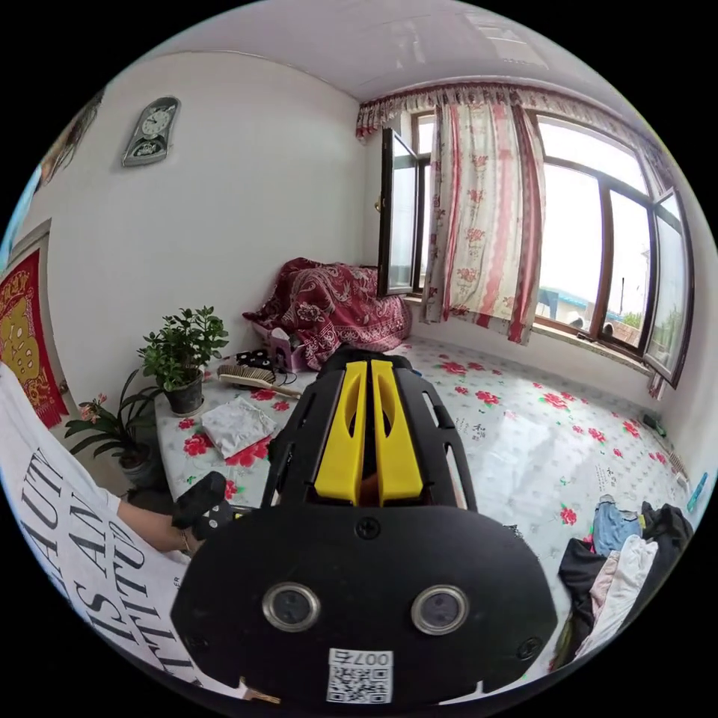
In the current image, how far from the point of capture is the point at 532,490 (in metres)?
0.528

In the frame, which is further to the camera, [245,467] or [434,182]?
[434,182]

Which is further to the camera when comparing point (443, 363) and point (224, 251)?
point (443, 363)

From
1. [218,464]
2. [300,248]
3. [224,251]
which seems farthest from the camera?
[300,248]

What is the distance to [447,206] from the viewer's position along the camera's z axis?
1327mm

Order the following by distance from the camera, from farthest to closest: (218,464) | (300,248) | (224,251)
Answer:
(300,248), (224,251), (218,464)

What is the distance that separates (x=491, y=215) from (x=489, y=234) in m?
0.161

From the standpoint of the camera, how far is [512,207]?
3.553ft

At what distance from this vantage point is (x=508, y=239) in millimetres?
1216

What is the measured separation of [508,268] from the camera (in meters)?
1.306

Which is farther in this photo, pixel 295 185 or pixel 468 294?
pixel 468 294

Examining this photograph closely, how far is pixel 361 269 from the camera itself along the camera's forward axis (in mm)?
1573

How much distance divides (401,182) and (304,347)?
161.5cm

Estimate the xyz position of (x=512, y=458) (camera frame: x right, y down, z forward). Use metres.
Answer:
(0.615, 0.370, 0.678)

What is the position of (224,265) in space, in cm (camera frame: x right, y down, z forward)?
(-83.3, -62.4, 105.2)

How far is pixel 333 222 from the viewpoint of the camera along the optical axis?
1.537 metres

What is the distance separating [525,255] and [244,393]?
2.020 m

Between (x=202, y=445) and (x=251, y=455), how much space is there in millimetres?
226

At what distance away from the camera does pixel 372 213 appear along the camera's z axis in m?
1.696

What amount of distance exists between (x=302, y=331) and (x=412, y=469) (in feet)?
4.106

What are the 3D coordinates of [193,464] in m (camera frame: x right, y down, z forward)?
(-0.589, 0.343, 0.559)

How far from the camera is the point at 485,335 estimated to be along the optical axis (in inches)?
63.35

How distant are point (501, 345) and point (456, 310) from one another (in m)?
0.493
